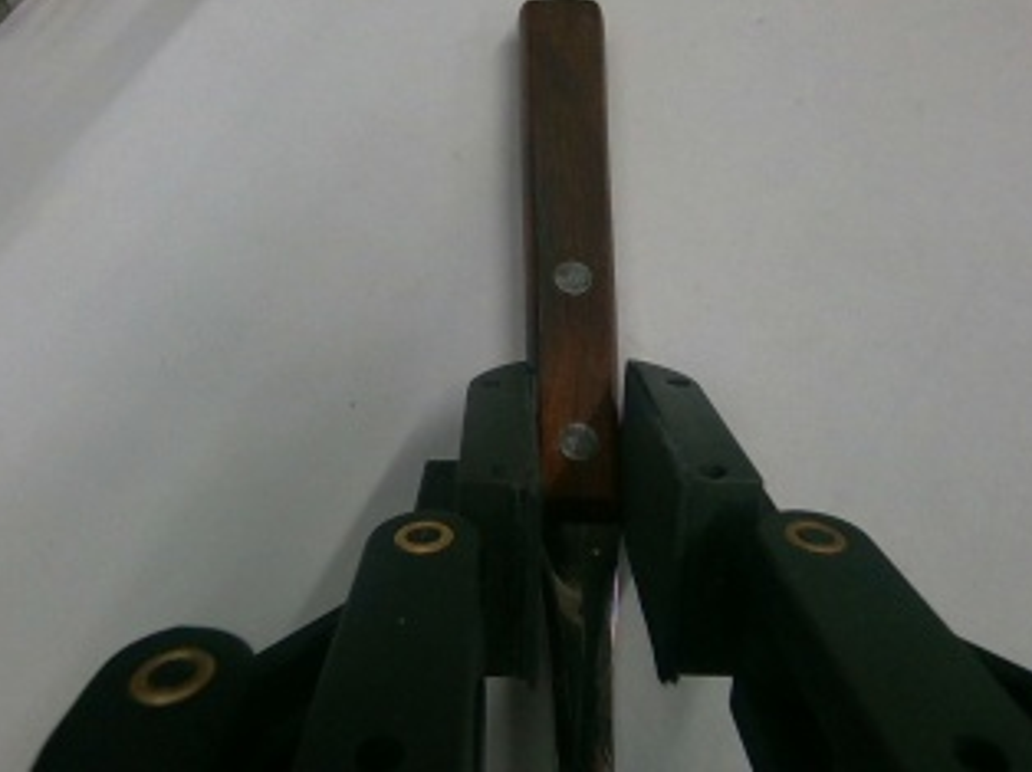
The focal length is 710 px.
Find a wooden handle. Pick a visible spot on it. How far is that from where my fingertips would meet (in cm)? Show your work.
Where the fingertips would meet: at (577, 418), depth ≈ 11.2 cm
Wooden handle: at (566, 238), depth ≈ 10.0 cm
Ahead = object depth - fingertip depth = 10.0 - 11.2 = -1.2 cm
Right of the fingertips ≈ -0.3 cm
Down from the fingertips ≈ -2.6 cm
Straight-line distance = √(ahead² + right² + down²) = √((-1.2)² + (-0.3)² + (-2.6)²) = 2.9 cm
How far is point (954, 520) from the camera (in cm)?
11.2
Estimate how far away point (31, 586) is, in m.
0.102
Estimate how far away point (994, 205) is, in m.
0.134
